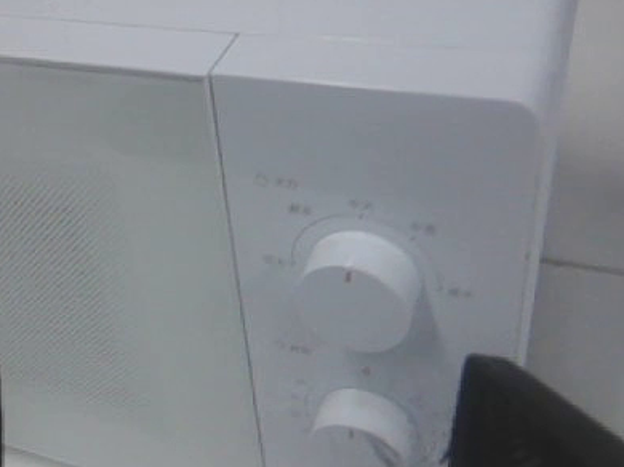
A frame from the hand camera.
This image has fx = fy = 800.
| the timer knob near [360, 287] measured width | 3.5 centimeters |
| depth at the microwave near [175, 135] | 25.8 centimeters |
